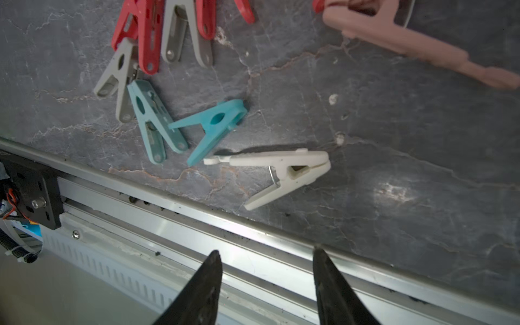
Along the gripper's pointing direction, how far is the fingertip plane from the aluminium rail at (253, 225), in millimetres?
36
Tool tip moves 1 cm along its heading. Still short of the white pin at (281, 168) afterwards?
Yes
